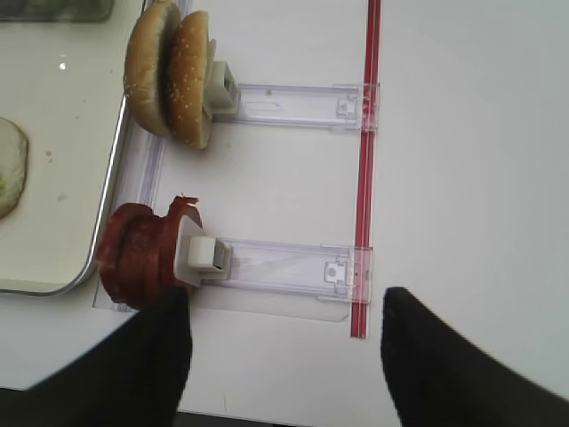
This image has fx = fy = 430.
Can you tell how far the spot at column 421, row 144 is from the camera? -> Roughly 0.325 m from the viewpoint.
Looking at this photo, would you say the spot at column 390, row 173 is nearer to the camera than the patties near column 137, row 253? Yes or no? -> no
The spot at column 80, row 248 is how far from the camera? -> Its depth is about 0.322 m.
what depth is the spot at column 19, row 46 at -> Looks like 0.377 m.
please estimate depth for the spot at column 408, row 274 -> I'd estimate 0.299 m.
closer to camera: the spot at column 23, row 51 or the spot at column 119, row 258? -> The spot at column 119, row 258 is nearer.
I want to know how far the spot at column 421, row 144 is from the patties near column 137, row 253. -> It's about 0.214 m.
